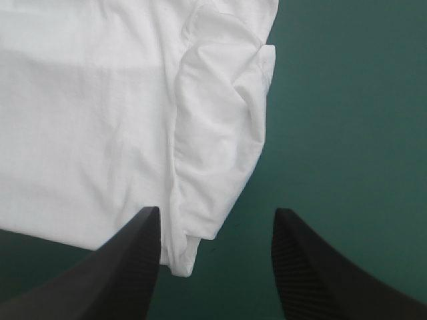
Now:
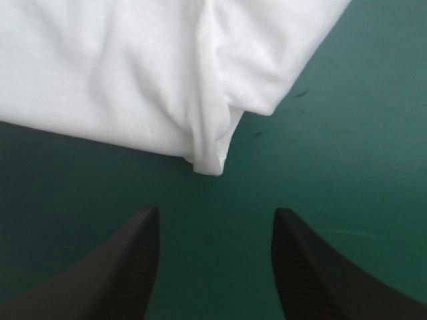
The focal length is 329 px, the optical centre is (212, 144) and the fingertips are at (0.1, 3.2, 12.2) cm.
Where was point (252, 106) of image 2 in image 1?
[201, 235]
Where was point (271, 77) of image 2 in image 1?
[209, 220]
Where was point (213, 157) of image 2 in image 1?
[180, 265]
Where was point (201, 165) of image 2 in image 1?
[174, 270]
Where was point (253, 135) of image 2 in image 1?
[210, 250]
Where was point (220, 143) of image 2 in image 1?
[183, 257]
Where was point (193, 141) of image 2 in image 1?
[168, 255]
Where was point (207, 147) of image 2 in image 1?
[175, 259]
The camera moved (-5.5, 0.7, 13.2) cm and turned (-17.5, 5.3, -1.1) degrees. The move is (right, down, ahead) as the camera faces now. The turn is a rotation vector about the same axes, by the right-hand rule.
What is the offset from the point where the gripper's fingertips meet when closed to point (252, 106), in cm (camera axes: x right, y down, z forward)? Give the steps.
In image 1: (201, 235)
Lens distortion: small
Corrected for the turn = (201, 235) rotated by (17.5, -5.3, 1.1) degrees = (170, 132)
Disparity in x = 170 − 252 = -82 px
Pixels from centre = 170 − 212 = -42 px
Depth = (focal length × move right − pixels from centre × move ahead) / disparity = (329 × (-5.5) − (-42) × 13.2) / (-82) = (-1809.5 − (-554.4)) / (-82) = -1255.1 / (-82) = 15.3 cm
Right of the camera = (x − centre x) × depth / focal length = (252 − 212) × 15.3 / 329 = 1.9 cm
Down from the camera = (y − centre y) × depth / focal length = (106 − 144) × 15.3 / 329 = -1.8 cm
Offset = (right, down, depth) − fingertips = (1.9, -1.8, 15.3) − (0.1, 3.2, 12.2) = (1.8, -5.0, 3.1) cm
Between the fingers? no
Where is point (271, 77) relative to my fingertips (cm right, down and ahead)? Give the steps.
In image 1: (209, 220)
Lens distortion: small
Corrected for the turn = (209, 220) rotated by (17.5, -5.3, 1.1) degrees = (178, 118)
Disparity in x = 178 − 271 = -93 px
Pixels from centre = 178 − 212 = -34 px
Depth = (focal length × move right − pixels from centre × move ahead) / disparity = (329 × (-5.5) − (-34) × 13.2) / (-93) = (-1809.5 − (-448.8)) / (-93) = -1360.7 / (-93) = 14.6 cm
Right of the camera = (x − centre x) × depth / focal length = (271 − 212) × 14.6 / 329 = 2.6 cm
Down from the camera = (y − centre y) × depth / focal length = (77 − 144) × 14.6 / 329 = -3.0 cm
Offset = (right, down, depth) − fingertips = (2.6, -3.0, 14.6) − (0.1, 3.2, 12.2) = (2.5, -6.2, 2.4) cm
Between the fingers? no
